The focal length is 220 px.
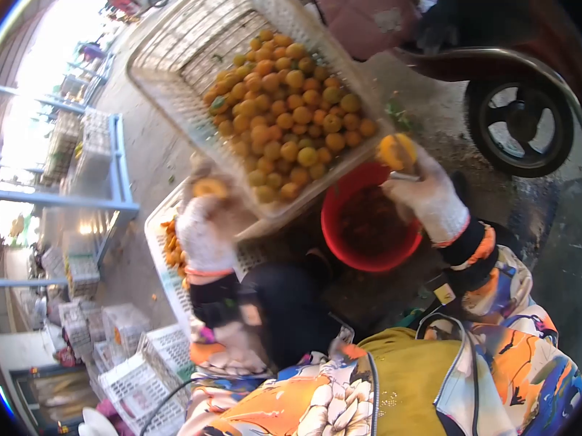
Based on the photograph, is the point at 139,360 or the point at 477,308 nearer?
the point at 477,308

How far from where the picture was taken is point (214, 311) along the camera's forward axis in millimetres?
258

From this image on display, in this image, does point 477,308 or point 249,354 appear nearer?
point 477,308

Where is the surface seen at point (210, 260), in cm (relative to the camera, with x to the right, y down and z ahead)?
(-9.6, 5.1, 25.3)

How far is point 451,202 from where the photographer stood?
0.658 feet

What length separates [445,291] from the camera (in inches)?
8.93

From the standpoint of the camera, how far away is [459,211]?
0.660ft

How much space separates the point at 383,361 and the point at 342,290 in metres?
0.53

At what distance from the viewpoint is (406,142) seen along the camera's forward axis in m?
0.21

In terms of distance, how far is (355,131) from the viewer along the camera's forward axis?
46.9cm

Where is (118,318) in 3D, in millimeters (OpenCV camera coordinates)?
(-1143, 673, 1036)

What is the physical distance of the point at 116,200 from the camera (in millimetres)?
1171

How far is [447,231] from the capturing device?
0.20 meters

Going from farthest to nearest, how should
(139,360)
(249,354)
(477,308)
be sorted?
(139,360)
(249,354)
(477,308)

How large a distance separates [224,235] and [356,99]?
15.75 inches

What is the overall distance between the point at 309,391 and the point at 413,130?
0.82 meters

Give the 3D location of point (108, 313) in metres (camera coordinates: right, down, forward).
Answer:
(-1.249, 0.660, 1.030)

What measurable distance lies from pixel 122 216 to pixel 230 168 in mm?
1264

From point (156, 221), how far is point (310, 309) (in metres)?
0.67

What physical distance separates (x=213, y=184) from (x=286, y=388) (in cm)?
28.0

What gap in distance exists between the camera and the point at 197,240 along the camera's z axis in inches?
9.62

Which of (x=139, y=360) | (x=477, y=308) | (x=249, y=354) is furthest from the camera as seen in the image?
(x=139, y=360)
